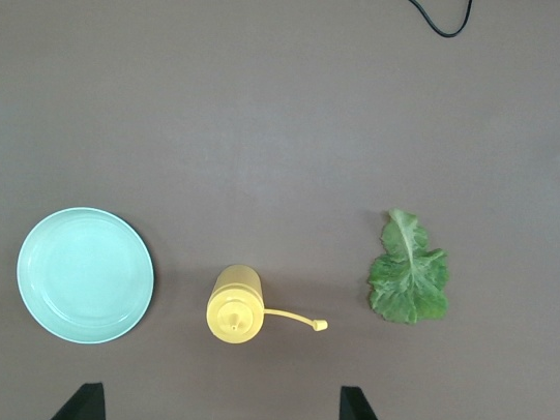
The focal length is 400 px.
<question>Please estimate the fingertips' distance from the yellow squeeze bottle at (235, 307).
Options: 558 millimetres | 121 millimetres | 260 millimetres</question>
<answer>260 millimetres</answer>
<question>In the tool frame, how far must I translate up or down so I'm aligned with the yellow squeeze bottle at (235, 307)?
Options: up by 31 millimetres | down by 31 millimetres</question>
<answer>down by 31 millimetres</answer>
